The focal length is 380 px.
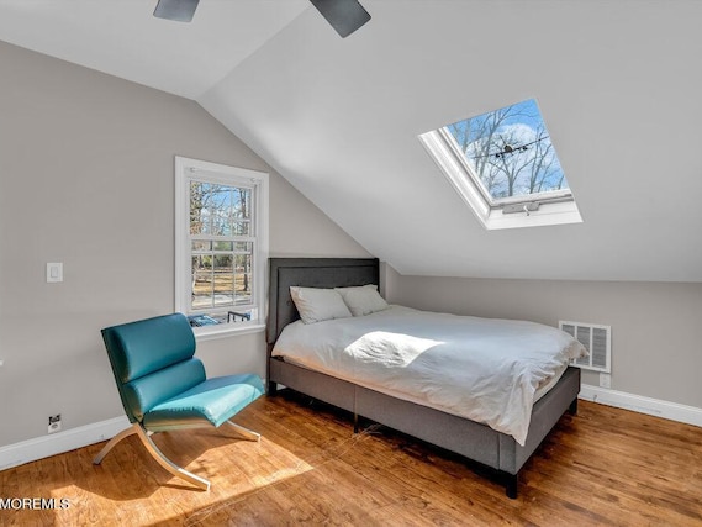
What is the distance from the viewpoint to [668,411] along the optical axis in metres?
2.99

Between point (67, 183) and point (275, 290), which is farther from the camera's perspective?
point (275, 290)

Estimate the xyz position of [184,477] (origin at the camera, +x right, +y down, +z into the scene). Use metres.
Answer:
(-0.92, 1.18, 2.07)

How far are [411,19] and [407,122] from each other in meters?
0.69

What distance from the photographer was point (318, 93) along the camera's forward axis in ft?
8.27

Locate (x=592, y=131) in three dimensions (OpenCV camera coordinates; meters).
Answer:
(1.31, -0.71, 2.07)

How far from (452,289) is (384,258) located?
2.81ft

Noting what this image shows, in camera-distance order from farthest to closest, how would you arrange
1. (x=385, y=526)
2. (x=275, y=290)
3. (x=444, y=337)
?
(x=275, y=290) > (x=444, y=337) > (x=385, y=526)

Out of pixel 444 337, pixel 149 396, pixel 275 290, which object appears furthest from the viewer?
pixel 275 290

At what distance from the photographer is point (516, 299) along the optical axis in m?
3.77

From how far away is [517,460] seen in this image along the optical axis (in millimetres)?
2001

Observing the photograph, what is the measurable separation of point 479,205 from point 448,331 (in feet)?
3.48

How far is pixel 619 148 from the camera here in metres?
2.10

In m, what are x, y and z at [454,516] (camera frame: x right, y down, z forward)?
(0.51, 1.24, 1.86)

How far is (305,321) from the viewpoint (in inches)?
135

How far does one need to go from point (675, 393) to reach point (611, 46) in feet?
8.94

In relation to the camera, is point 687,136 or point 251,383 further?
point 251,383

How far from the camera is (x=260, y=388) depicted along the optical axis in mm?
2505

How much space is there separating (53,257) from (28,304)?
313mm

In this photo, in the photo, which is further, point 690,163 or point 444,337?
point 444,337

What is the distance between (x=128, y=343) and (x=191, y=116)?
72.7 inches

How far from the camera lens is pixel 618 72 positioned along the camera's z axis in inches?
69.7

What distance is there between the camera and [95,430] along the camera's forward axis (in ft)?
8.31
